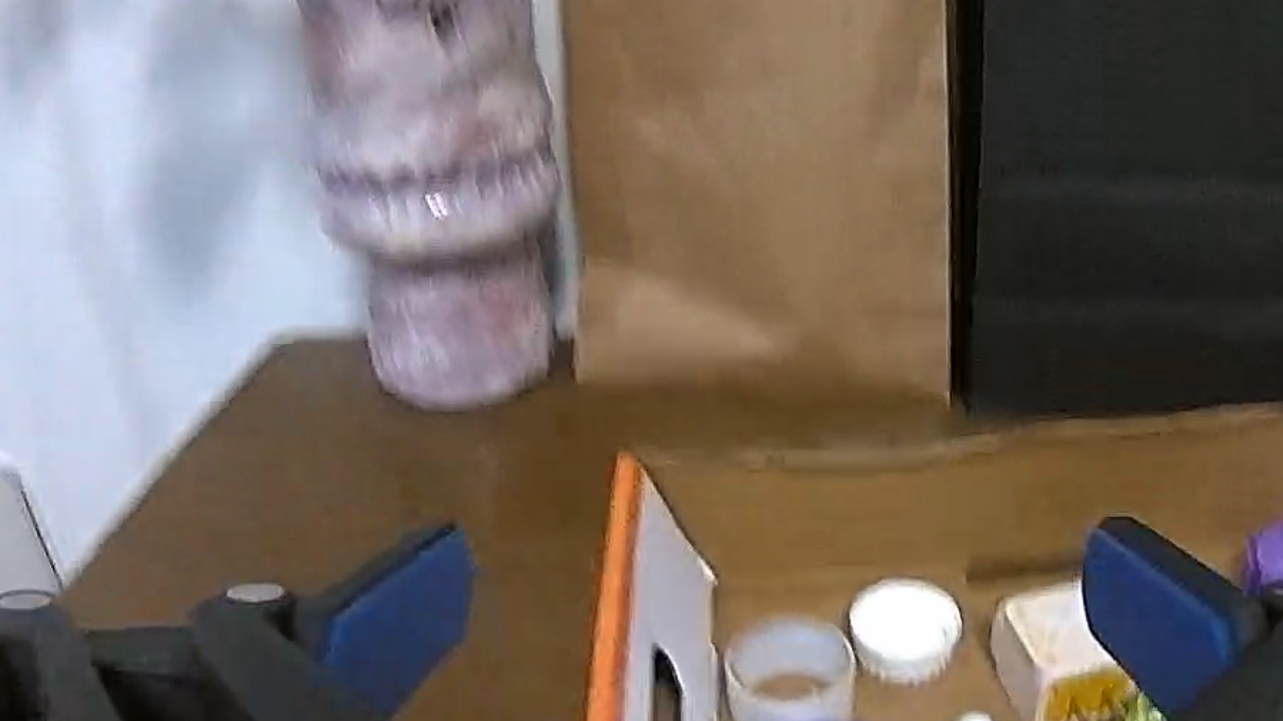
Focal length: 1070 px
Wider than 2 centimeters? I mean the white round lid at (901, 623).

yes

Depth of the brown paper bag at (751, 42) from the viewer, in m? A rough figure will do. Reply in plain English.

The depth of the brown paper bag at (751, 42) is 0.53 meters.

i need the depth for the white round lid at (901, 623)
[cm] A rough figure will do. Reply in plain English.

The white round lid at (901, 623) sits 37 centimeters from the camera.

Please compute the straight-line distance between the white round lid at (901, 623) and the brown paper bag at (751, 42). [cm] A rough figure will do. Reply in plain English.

The white round lid at (901, 623) and the brown paper bag at (751, 42) sit about 29 centimeters from each other.

